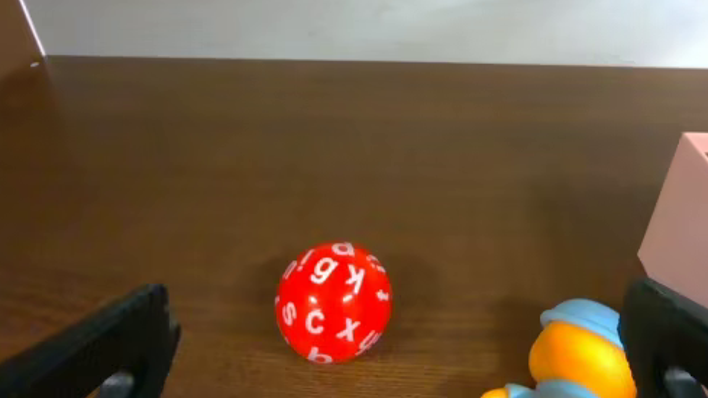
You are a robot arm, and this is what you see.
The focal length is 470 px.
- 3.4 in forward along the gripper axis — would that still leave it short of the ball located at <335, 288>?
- yes
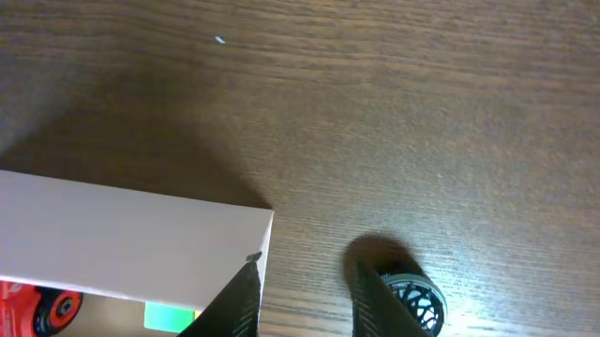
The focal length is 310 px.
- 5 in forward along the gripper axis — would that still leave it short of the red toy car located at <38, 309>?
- no
